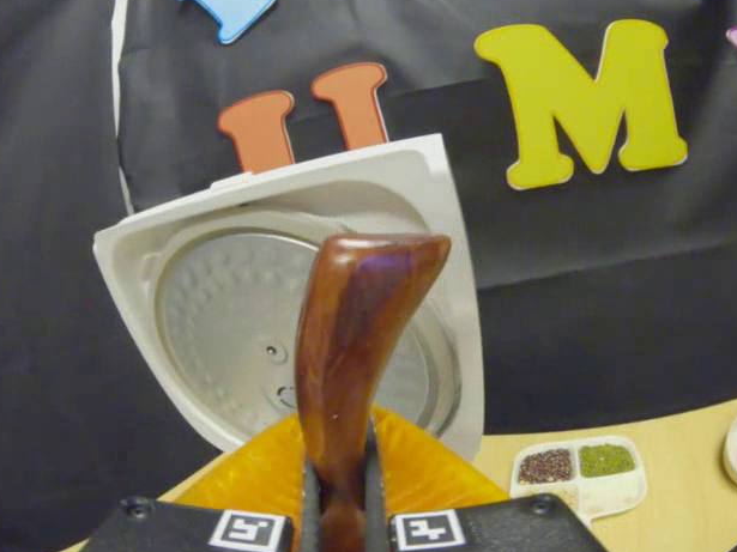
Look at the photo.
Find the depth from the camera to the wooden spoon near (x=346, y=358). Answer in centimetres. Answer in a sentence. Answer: The wooden spoon near (x=346, y=358) sits about 8.7 centimeters away.
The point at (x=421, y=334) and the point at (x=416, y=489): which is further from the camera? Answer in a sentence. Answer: The point at (x=421, y=334), it's more distant.
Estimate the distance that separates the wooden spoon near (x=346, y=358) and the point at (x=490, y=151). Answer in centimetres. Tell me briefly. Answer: Looks like 55.5 centimeters.
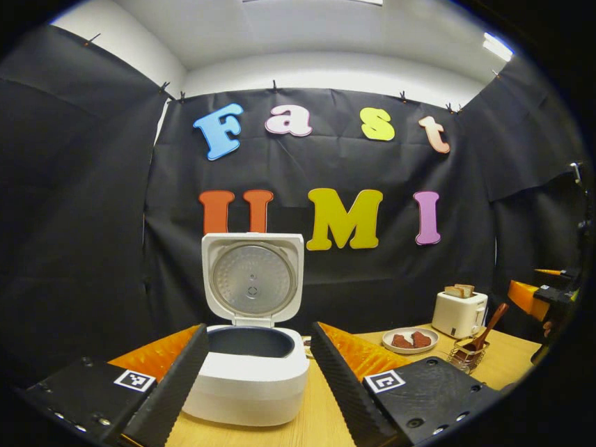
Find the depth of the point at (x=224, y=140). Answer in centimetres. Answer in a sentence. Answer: The point at (x=224, y=140) sits about 90.4 centimeters away.
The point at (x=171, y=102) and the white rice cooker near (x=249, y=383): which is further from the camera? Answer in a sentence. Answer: The point at (x=171, y=102), it's more distant.
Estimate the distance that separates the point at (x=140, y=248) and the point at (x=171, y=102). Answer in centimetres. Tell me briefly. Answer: Looks like 90.9 centimeters.
